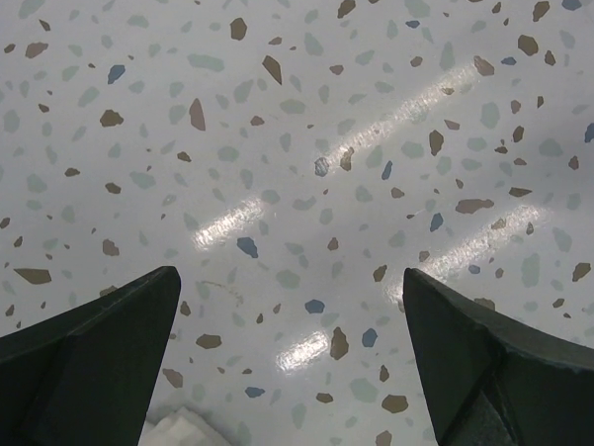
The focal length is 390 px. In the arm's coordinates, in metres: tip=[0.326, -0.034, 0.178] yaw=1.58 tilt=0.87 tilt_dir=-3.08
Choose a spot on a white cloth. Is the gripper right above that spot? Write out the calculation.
White cloth: at (182, 428)
Spot straight below the gripper: (309, 247)
Error right in the image ≈ -0.097 m
Error up in the image ≈ -0.140 m
Image right, in the arm's axes = (cos(yaw), sin(yaw)) = (cos(1.58), sin(1.58)) = (-0.009, 1.000)
Image up, in the arm's axes = (-sin(yaw), cos(yaw)) = (-1.000, -0.009)
Move = error right × image right + error up × image up = -0.097 × (-0.009, 1.000) + (-0.140) × (-1.000, -0.009) = (0.141, -0.096) m
New position = tip + move = (0.326, -0.034) + (0.141, -0.096) = (0.467, -0.130) m
Distance to move = √(0.141² + (-0.096)²) = 0.171 m
Lined up (within 0.02 m)? 0.171 ≥ 0.02, so no
